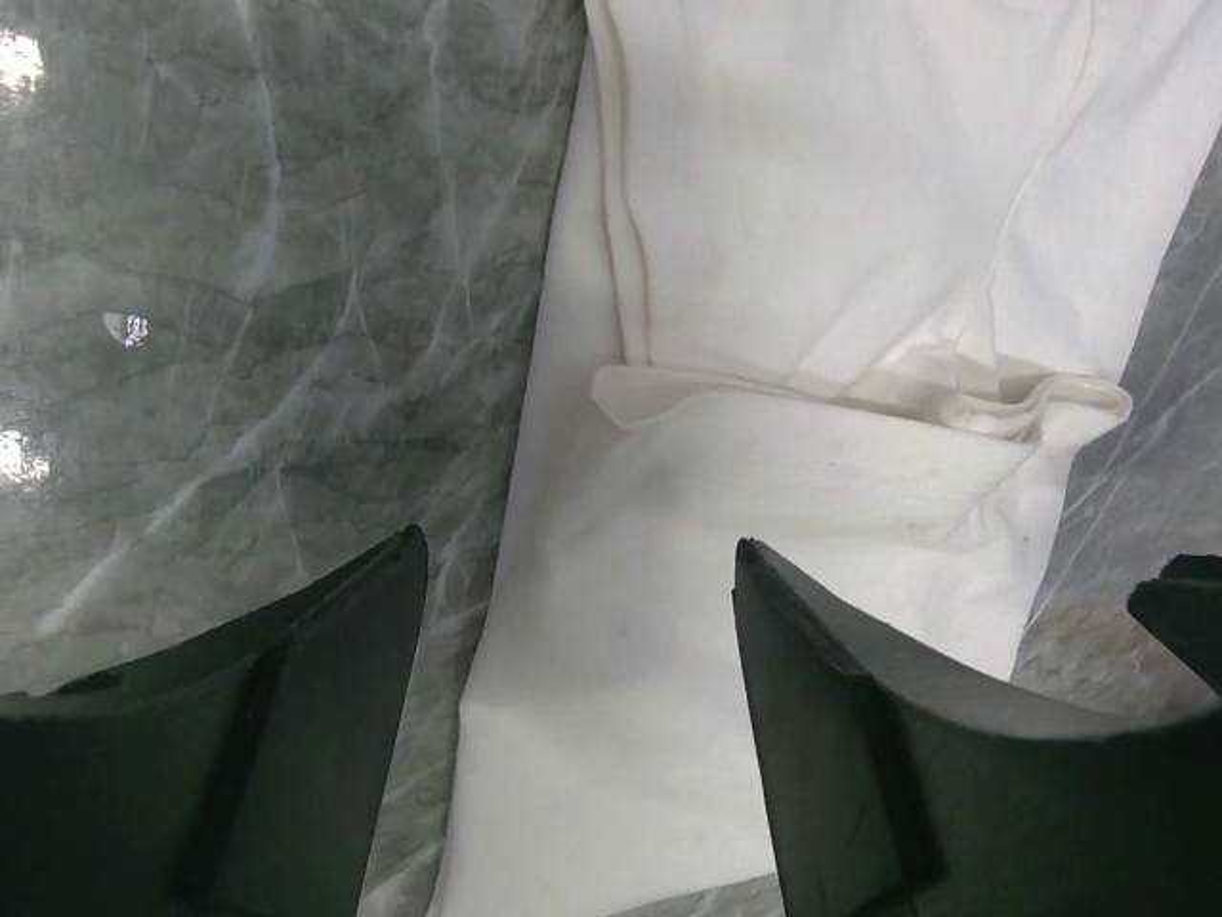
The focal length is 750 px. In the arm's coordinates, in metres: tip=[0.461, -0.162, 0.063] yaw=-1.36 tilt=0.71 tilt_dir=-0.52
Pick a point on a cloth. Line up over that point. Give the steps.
Cloth: at (863, 230)
Where the gripper would land: (490, 471)
Offset right in the picture ~ 0.105 m
Offset up in the picture ~ 0.057 m
Picture right, in the arm's axes = (cos(yaw), sin(yaw)) = (cos(-1.36), sin(-1.36)) = (0.209, -0.978)
Picture up, in the arm's axes = (-sin(yaw), cos(yaw)) = (0.978, 0.209)
Move = offset right * picture right + offset up * picture up = 0.105 * (0.209, -0.978) + 0.057 * (0.978, 0.209) = (0.078, -0.091) m
Target = tip + move = (0.461, -0.162) + (0.078, -0.091) = (0.539, -0.253) m
Distance to move = sqrt(0.078**2 + (-0.091)**2) = 0.120 m
Lined up before moving (within 0.02 m)? 0.120 >= 0.02, so no
